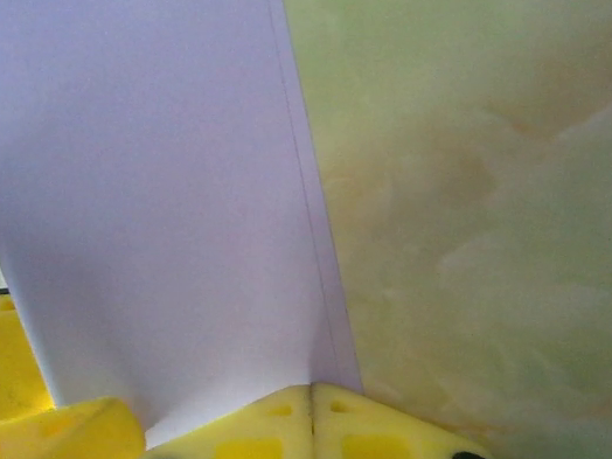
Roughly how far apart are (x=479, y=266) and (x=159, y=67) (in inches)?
2.47

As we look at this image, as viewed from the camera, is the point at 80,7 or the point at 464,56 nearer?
the point at 464,56

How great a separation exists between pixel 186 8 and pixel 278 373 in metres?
0.070

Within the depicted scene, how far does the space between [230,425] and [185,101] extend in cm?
5.6

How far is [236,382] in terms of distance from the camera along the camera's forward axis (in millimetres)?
98

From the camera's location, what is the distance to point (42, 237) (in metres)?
0.104

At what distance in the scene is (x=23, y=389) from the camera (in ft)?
0.460

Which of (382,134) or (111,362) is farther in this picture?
(111,362)

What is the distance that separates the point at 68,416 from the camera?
0.296ft

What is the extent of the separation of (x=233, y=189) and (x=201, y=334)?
0.034 meters

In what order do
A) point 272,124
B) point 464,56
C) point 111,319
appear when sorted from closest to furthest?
point 464,56 → point 272,124 → point 111,319

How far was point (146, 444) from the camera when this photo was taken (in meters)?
0.108

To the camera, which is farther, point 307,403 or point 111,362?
point 111,362

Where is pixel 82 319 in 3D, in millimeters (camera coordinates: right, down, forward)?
(-54, 22, 108)

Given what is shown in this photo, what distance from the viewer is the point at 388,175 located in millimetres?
64

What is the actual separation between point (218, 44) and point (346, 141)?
2.7cm

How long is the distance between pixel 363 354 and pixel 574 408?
0.033m

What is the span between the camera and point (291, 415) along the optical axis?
0.077 meters

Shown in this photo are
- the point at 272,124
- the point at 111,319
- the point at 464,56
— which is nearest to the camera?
the point at 464,56

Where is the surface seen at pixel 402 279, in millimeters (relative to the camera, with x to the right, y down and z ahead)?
(15, 8, 69)

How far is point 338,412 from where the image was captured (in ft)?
0.256

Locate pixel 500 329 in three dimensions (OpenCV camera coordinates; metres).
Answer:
(0.026, 0.014, 0.061)

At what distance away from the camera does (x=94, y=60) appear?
0.279 feet
